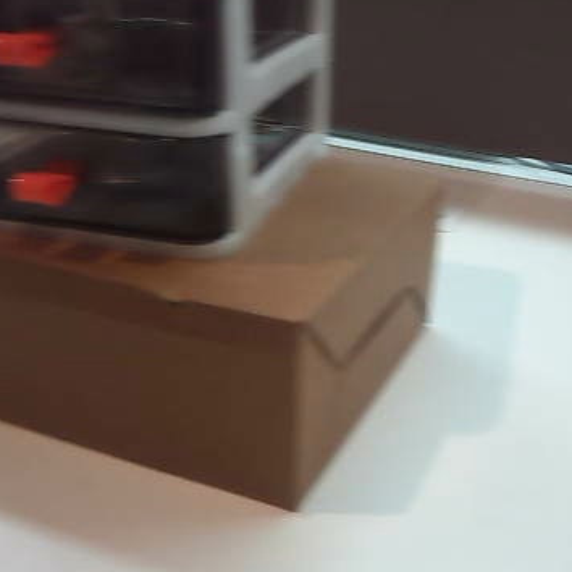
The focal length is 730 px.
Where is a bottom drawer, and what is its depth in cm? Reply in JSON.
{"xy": [152, 188], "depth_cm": 28.3}
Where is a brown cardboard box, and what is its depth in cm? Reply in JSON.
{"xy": [223, 374], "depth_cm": 28.2}
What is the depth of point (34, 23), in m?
0.261
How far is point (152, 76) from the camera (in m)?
0.268
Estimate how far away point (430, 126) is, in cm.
67.4
